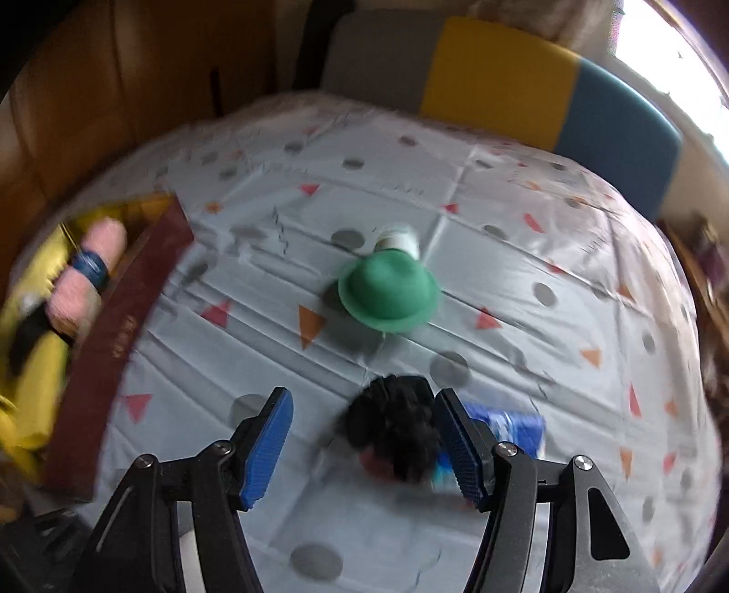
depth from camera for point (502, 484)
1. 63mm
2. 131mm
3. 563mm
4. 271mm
1
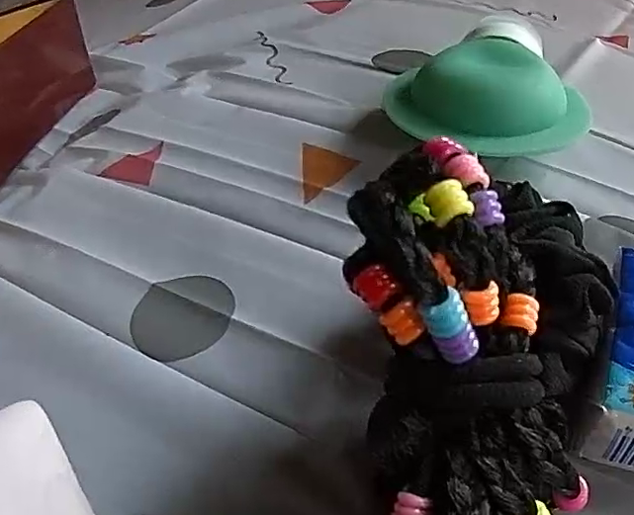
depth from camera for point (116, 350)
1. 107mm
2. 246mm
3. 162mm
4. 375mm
3
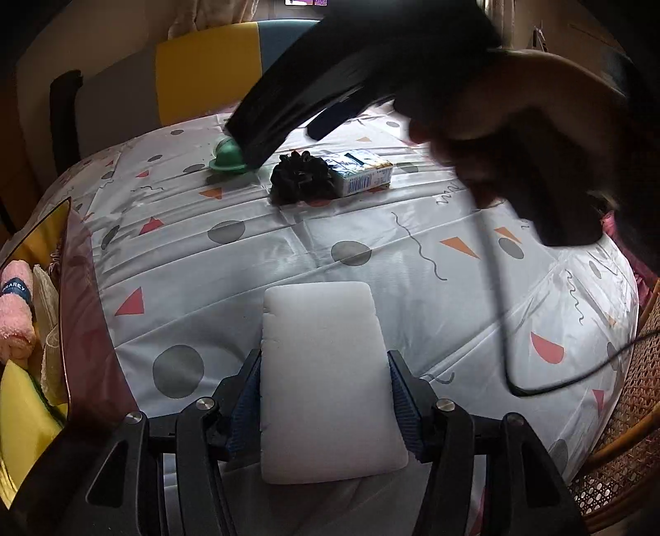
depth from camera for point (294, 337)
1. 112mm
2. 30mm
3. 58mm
1
